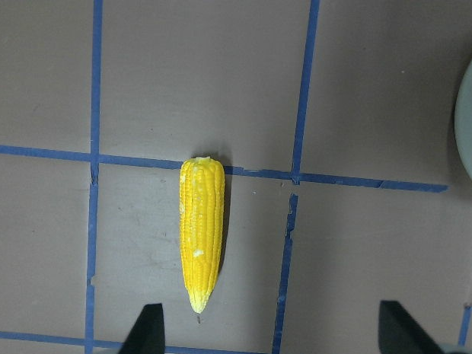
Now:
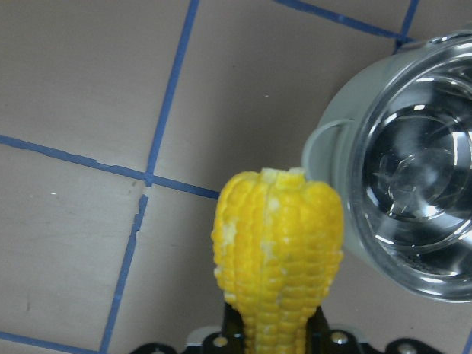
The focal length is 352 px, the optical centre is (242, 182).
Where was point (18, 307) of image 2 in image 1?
[191, 321]
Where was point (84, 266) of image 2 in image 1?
[246, 272]
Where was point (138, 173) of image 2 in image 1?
[284, 173]
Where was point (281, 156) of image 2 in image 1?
[424, 129]
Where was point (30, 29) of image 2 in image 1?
[165, 55]
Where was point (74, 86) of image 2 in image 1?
[213, 101]
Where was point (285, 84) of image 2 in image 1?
[418, 56]
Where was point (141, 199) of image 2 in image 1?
[291, 198]
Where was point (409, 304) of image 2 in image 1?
out of view
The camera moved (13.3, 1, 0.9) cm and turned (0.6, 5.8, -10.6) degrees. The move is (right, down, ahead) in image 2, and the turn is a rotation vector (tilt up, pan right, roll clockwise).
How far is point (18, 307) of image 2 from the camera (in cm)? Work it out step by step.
Match in image 1: (191, 321)
Lens distortion: small
Corrected for the turn = (191, 321) rotated by (-0.6, -5.8, 10.6) degrees = (128, 313)
Parallax in x = 128 - 18 = 110 px
Pixels from centre = 128 - 242 = -114 px
Depth = (focal length * move right - pixels from centre * move ahead) / parallax = (352 * 13.3 - (-114) * 0.9) / 110 = (4681.6 - (-102.6)) / 110 = 4784.2 / 110 = 43.5 cm
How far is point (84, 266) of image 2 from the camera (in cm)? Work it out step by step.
Match in image 1: (246, 272)
Lens distortion: small
Corrected for the turn = (246, 272) rotated by (-0.6, -5.8, 10.6) degrees = (193, 272)
Parallax in x = 193 - 84 = 109 px
Pixels from centre = 193 - 242 = -49 px
Depth = (focal length * move right - pixels from centre * move ahead) / parallax = (352 * 13.3 - (-49) * 0.9) / 109 = (4681.6 - (-44.1)) / 109 = 4725.7 / 109 = 43.4 cm
